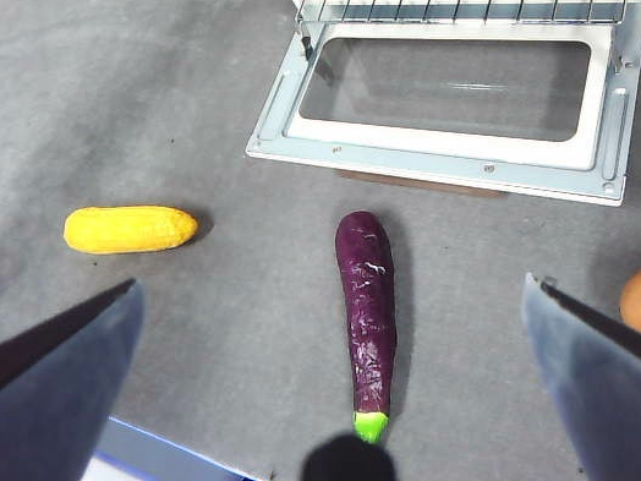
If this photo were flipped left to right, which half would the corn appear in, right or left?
right
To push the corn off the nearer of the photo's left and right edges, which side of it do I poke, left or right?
right
